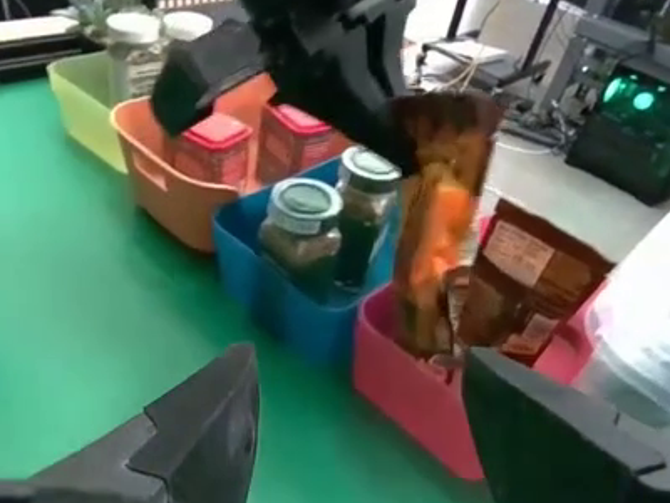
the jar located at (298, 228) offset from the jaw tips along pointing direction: 22.2 cm
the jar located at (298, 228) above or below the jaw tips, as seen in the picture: above
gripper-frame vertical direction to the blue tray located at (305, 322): down
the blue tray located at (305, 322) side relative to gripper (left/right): left
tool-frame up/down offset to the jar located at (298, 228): down 3.6 cm
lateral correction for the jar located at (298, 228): left 2.2 cm
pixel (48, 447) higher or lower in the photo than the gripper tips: lower
